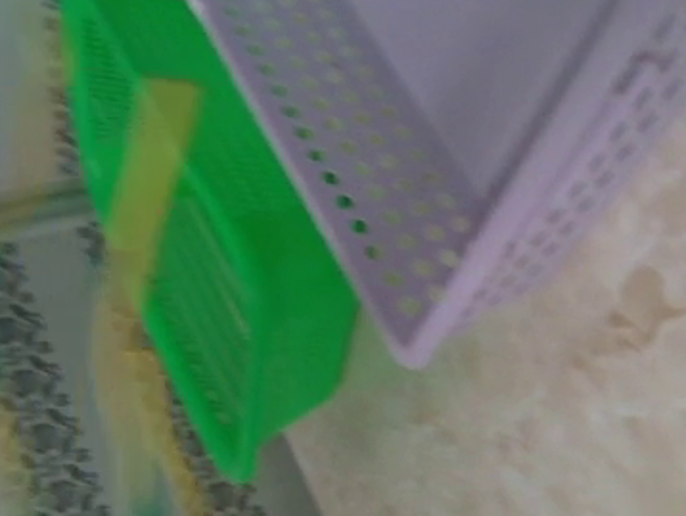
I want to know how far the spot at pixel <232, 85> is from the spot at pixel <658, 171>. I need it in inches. 13.6 inches
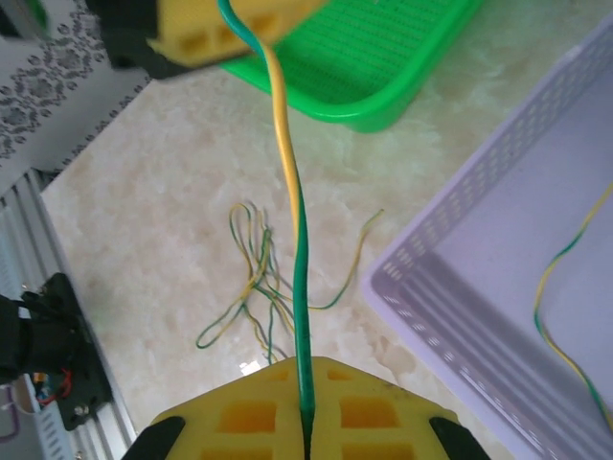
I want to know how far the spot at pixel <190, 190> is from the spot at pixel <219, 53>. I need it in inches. 14.6 inches
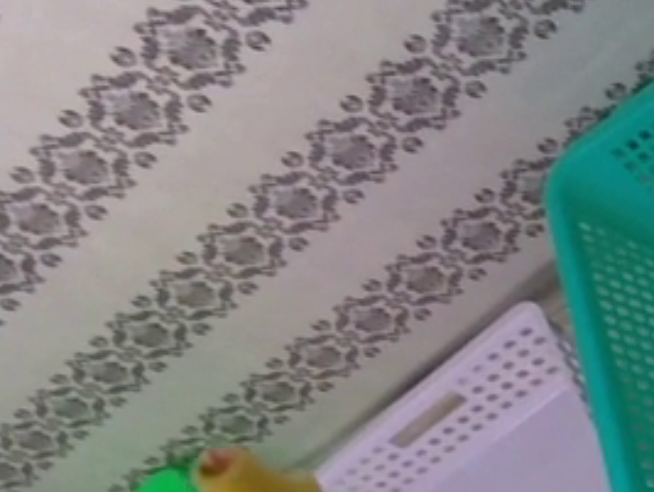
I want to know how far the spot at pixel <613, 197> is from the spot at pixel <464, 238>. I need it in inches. 5.1 inches
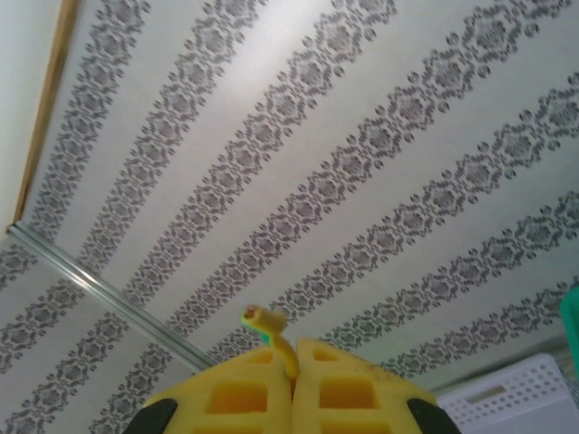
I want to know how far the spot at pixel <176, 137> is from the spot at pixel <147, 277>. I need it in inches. 15.4 inches
